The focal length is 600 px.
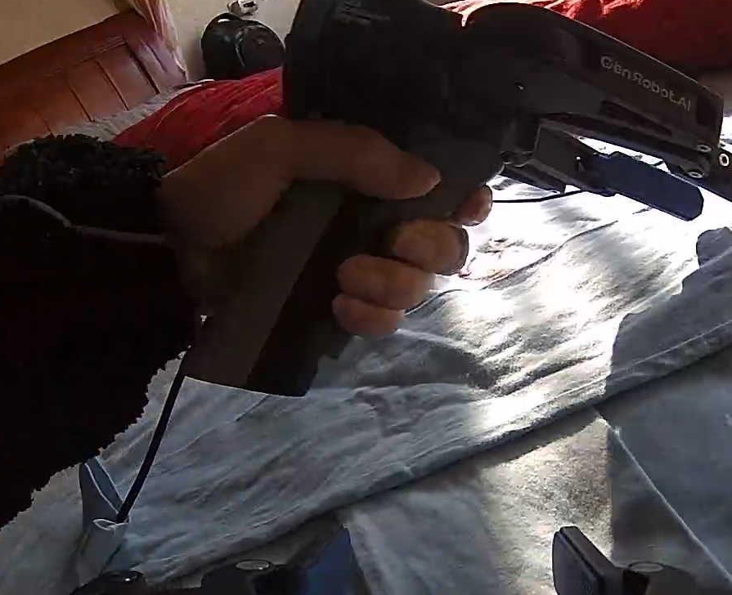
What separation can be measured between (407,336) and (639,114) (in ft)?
0.500

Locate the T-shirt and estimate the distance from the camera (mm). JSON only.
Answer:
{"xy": [557, 328], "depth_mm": 243}

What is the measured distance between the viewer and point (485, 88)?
17.6cm

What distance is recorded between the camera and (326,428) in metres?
0.256

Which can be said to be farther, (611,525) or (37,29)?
(37,29)

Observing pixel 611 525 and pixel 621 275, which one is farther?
pixel 621 275

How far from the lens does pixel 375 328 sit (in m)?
0.198

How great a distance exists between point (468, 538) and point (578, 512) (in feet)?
0.113

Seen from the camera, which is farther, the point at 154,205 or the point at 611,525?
the point at 154,205

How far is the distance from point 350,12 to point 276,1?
7.973ft

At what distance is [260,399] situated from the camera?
31.2 cm

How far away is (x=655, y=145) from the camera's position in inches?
7.29

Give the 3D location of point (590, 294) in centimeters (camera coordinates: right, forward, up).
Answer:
(9.7, 25.5, 0.3)

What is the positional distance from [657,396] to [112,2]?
1965 millimetres

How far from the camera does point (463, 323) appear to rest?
273mm

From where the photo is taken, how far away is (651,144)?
18.5 centimetres

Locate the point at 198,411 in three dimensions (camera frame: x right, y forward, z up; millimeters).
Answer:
(-96, 332, -61)

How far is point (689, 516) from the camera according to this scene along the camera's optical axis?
14.3 centimetres
